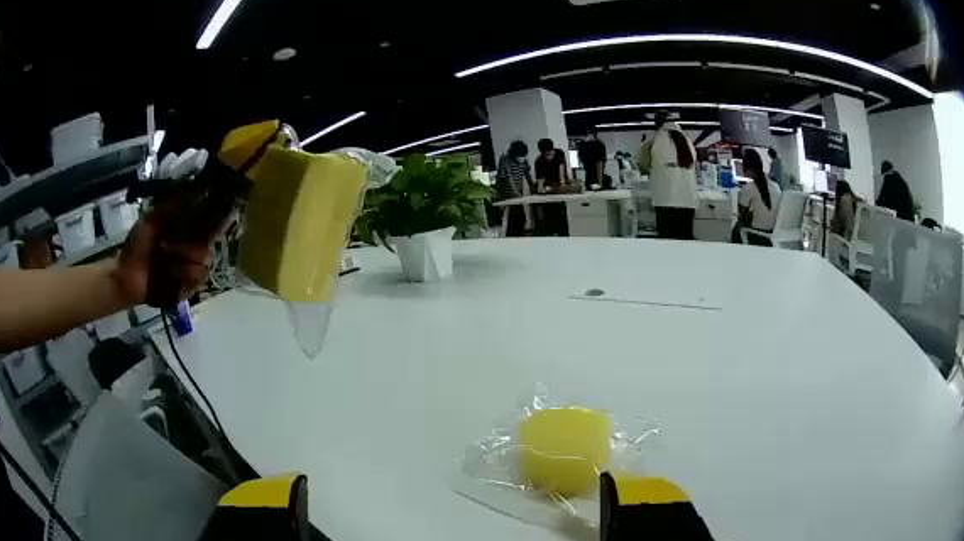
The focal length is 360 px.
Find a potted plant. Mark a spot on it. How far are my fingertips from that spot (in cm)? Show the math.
Where the fingertips would meet: at (484, 466), depth ≈ 12.8 cm
Potted plant: at (430, 200), depth ≈ 83.2 cm
Forward = object depth − fingertip depth = 83.2 − 12.8 = 70.4 cm
Right of the fingertips ≈ -7.1 cm
Down from the fingertips ≈ -35.0 cm
Straight-line distance = √(forward² + right² + down²) = √(70.4² + (-7.1)² + (-35.0)²) = 78.9 cm
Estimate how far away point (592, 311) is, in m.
0.57
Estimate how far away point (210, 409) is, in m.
0.46
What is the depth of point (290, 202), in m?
0.17
